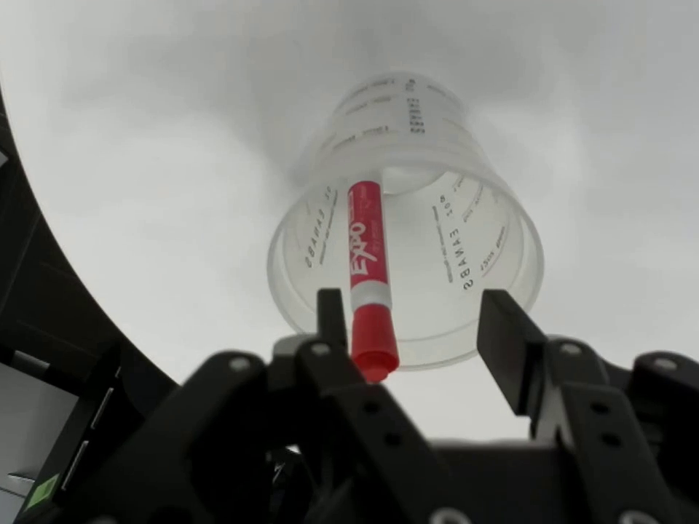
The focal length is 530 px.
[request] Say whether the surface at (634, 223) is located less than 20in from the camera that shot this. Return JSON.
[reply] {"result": true}
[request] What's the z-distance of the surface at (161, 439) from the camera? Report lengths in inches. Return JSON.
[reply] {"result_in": 3.6}
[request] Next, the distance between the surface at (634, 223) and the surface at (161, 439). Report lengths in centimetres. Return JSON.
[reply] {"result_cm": 28.5}
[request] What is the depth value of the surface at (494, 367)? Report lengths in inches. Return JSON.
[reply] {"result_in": 6.3}
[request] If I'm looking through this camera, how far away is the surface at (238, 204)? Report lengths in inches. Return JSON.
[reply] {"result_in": 11.7}
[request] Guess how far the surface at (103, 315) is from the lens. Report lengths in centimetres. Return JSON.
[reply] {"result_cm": 131.6}
